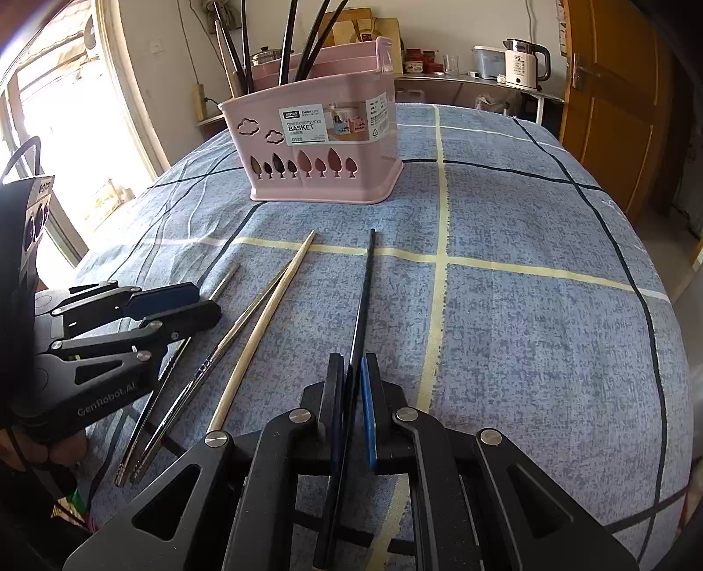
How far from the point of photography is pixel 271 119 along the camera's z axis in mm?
180

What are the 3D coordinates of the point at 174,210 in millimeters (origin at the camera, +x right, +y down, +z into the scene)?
(-225, -110, 283)

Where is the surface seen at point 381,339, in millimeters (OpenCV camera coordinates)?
(16, 22, 133)

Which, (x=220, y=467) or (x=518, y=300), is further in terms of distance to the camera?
(x=518, y=300)

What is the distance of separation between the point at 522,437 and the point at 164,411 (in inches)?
7.34

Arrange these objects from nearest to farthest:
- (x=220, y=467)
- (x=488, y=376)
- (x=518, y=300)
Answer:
1. (x=220, y=467)
2. (x=488, y=376)
3. (x=518, y=300)

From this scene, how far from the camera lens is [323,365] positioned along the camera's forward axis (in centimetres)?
13.0

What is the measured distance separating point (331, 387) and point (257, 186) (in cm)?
22.4

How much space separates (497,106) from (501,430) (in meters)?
1.522

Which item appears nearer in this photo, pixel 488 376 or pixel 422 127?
pixel 488 376

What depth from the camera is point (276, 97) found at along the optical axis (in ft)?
0.528

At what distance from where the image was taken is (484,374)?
11.2 cm

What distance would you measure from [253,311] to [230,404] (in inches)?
2.30

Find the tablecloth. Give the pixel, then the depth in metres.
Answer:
(527,307), 0.128 metres

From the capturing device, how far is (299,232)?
0.662ft

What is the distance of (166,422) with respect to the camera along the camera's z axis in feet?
0.375

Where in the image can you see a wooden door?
(615, 101)

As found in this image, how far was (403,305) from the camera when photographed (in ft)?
0.473

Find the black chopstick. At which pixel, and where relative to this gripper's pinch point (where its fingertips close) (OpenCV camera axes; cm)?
[361,302], offset (0.6, -3.2, 2.0)

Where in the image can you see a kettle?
(525,64)

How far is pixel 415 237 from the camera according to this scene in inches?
7.00

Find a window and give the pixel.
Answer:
(57,131)
